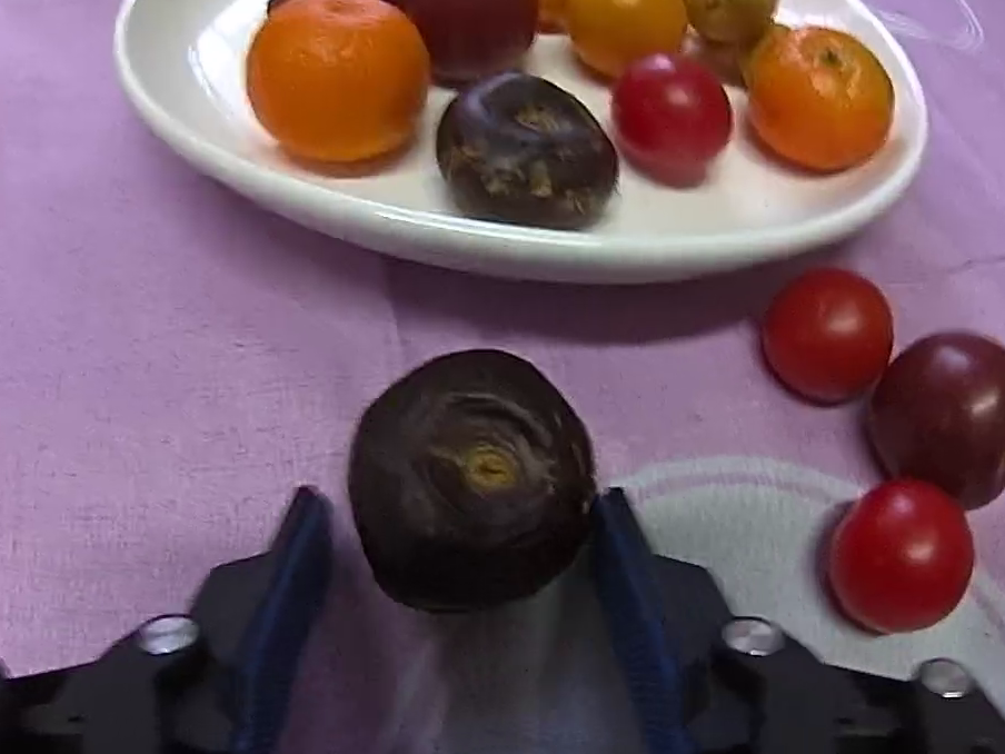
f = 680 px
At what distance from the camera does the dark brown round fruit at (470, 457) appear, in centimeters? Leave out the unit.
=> 11.0
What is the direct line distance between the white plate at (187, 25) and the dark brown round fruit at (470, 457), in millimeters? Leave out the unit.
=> 172
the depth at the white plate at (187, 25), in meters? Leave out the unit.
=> 0.193
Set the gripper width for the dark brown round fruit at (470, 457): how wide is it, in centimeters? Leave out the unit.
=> 4.2
